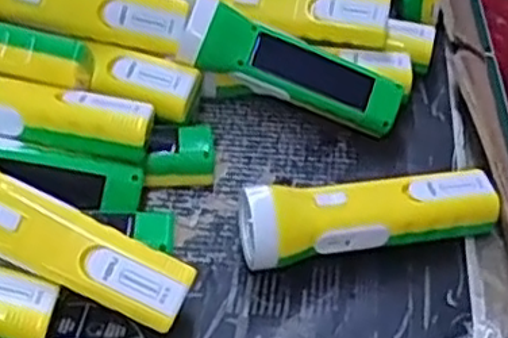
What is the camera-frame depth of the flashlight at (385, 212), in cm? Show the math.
Edges: (238, 229), (501, 209)
Actual size across the view ≈ 16.9 cm
Size in pixels = √((501 - 238)² + (229 - 209)²) = 264 px
Focal length ≈ 840 px
Distance from the camera = focal length × actual size / size in pixels = 840 × 16.9 / 264 = 53.8 cm
